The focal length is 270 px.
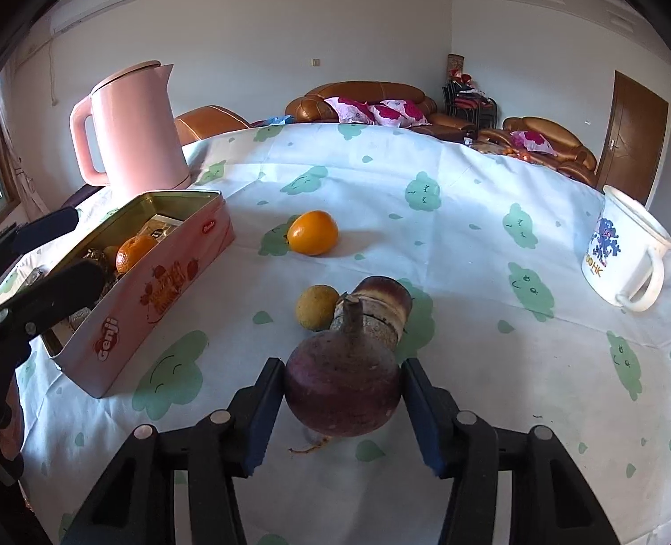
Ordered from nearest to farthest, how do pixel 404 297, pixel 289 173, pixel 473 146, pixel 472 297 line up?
pixel 404 297 → pixel 472 297 → pixel 289 173 → pixel 473 146

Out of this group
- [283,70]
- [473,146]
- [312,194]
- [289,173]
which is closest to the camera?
[312,194]

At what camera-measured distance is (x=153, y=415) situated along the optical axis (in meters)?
0.12

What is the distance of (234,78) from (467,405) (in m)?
2.76

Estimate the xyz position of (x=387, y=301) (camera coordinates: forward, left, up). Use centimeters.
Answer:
(13.9, -2.7, -1.5)

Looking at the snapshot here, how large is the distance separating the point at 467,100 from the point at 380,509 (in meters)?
4.17

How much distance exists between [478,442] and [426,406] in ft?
0.08

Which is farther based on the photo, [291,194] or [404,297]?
[291,194]

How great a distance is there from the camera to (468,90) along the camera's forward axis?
289.9 centimetres

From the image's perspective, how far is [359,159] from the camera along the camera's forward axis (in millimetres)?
335

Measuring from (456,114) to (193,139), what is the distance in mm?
3557

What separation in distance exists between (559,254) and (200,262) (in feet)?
1.18

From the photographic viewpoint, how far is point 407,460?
0.336 feet

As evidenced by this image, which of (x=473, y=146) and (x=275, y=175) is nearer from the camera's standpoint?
(x=275, y=175)

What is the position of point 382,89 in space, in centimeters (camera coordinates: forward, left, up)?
(258.8, -51.9, 211.2)

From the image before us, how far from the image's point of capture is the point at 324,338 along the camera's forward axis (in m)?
0.11

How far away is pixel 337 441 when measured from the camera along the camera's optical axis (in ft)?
0.37

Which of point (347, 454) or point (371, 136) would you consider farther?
point (371, 136)

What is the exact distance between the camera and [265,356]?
0.15 metres

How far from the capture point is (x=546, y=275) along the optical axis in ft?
0.65

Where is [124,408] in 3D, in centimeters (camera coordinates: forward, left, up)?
(11.7, 13.5, -8.2)

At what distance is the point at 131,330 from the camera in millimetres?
149

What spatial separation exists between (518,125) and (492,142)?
2.321ft
